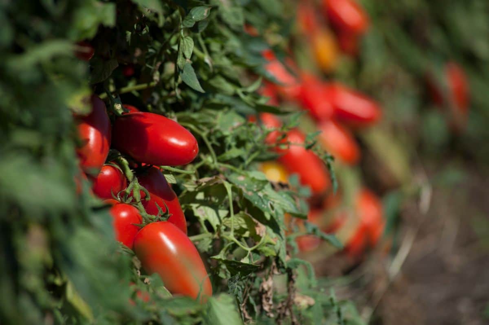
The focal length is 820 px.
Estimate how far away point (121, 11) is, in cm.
60.6
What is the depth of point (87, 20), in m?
0.515
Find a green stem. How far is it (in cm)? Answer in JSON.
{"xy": [177, 170], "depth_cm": 63.8}
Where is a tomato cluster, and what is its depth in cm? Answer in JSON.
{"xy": [144, 190], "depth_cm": 60.3}
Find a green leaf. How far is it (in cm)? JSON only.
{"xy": [190, 77], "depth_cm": 63.0}
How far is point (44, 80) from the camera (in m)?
0.494
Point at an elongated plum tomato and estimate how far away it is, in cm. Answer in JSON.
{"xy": [153, 139], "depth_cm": 59.8}
